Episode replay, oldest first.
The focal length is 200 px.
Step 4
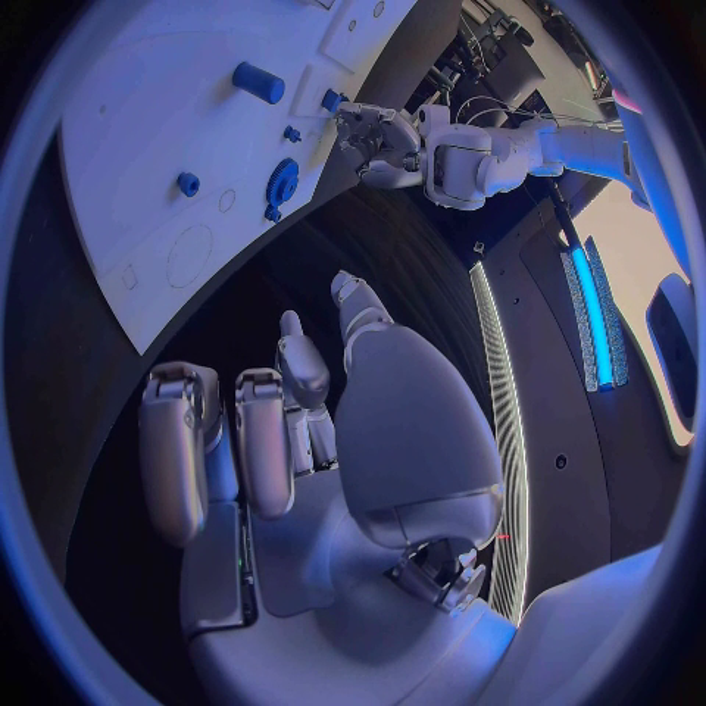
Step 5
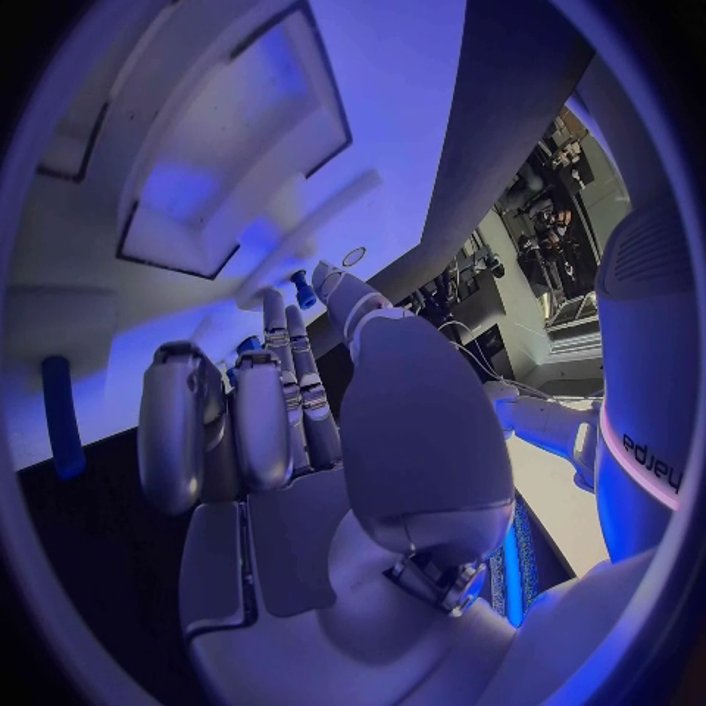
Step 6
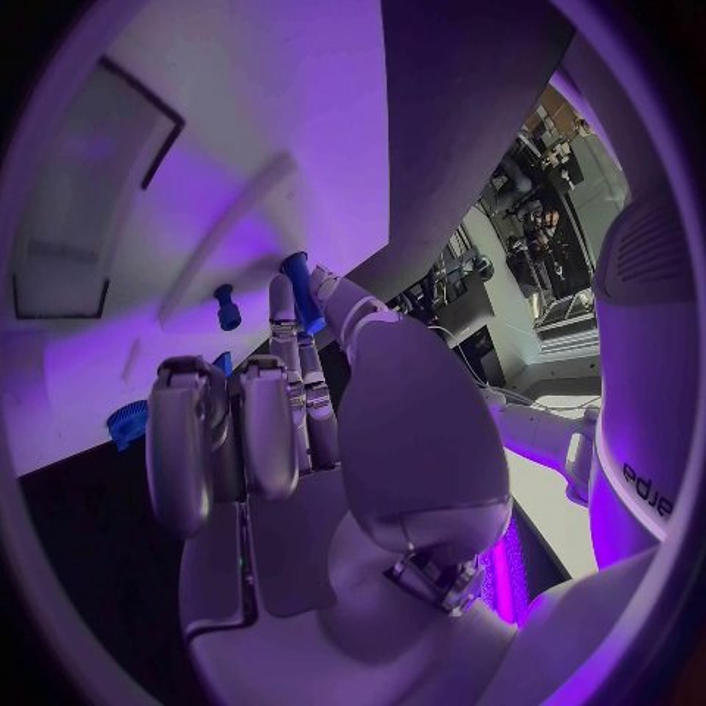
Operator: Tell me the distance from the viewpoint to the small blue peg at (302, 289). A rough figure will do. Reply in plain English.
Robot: The estimated depth of the small blue peg at (302, 289) from the camera is 12 centimeters.
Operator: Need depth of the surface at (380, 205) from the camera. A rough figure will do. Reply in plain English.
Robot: The surface at (380, 205) sits 14 centimeters from the camera.
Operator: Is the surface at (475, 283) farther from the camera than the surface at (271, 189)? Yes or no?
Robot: yes
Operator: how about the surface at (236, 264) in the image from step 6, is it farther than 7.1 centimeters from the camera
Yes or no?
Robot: yes
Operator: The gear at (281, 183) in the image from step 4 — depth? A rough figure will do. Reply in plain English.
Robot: The depth of the gear at (281, 183) in the image from step 4 is 22 centimeters.
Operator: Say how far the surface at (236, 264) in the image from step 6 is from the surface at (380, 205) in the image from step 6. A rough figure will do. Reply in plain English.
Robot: distance from the surface at (236, 264) in the image from step 6 to the surface at (380, 205) in the image from step 6 is roughly 11 centimeters
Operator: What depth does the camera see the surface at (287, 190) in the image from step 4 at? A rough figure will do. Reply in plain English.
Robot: The z-distance from the camera to the surface at (287, 190) in the image from step 4 is 24 centimeters.
